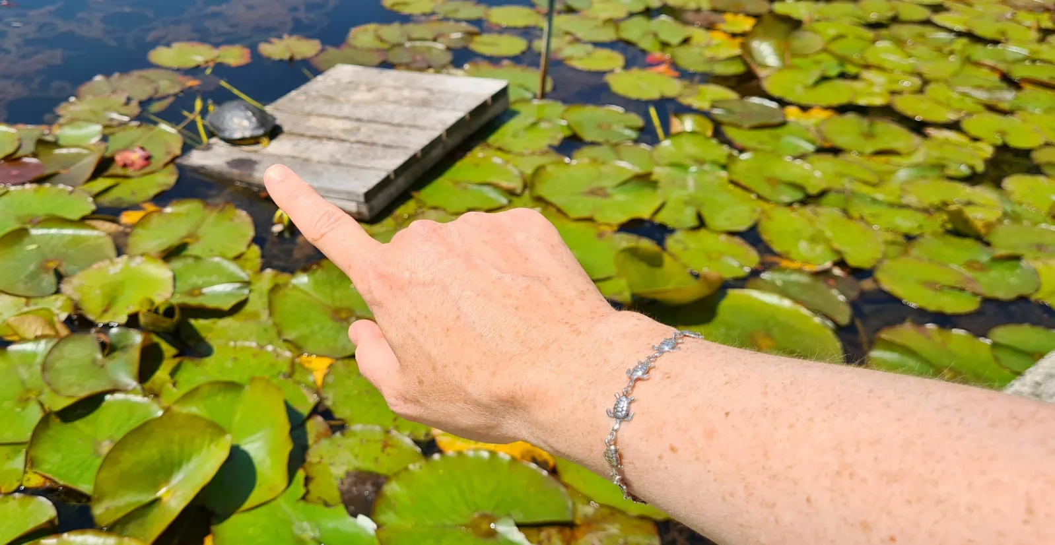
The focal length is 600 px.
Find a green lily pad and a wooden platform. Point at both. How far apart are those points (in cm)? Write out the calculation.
Green lily pad: pixel (467, 499), depth ~ 66.7 cm
Wooden platform: pixel (362, 134), depth ~ 122.7 cm
Offset across the image ~ 59.6 cm
Depth offset = 122.7 - 66.7 = 56.0 cm
Distance = sqrt(offset across the image**2 + depth offset**2) = sqrt(59.6**2 + 56.0**2) = 81.8 cm
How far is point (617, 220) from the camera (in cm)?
107.7
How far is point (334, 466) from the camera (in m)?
0.717
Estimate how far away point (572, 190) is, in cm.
113.4
